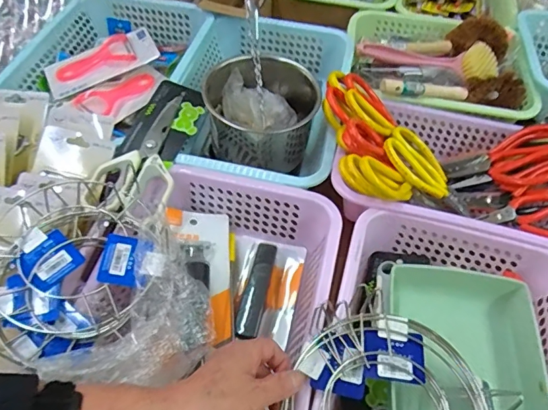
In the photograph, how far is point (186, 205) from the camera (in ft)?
1.937

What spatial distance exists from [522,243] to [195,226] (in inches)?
15.56

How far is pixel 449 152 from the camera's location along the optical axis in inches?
27.54

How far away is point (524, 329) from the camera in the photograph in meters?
0.465

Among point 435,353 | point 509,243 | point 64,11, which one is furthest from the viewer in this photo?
point 64,11

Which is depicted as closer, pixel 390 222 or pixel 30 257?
pixel 30 257

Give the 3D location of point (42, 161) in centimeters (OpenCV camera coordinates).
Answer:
(-29.1, -5.4, 56.8)

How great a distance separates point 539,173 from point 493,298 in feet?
0.644

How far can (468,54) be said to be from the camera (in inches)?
27.56

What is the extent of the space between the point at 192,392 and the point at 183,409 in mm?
15

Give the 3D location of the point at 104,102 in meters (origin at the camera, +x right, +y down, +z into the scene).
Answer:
(-0.250, -0.152, 0.669)

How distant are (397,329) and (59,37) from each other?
2.197ft

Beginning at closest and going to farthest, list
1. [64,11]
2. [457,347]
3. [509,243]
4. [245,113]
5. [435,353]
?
[435,353], [457,347], [509,243], [245,113], [64,11]

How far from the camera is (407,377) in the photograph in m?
0.403

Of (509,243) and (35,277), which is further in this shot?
(509,243)

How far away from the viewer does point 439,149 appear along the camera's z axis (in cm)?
70.2

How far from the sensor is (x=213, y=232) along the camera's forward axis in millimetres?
580

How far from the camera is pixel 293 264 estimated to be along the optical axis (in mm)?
585

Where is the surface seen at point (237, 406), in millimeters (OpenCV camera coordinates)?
(-27, 152, 339)

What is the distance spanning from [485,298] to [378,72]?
408mm

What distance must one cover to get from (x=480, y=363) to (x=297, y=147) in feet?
1.165

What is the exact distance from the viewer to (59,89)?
67.5 cm

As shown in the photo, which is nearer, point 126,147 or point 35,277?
point 35,277
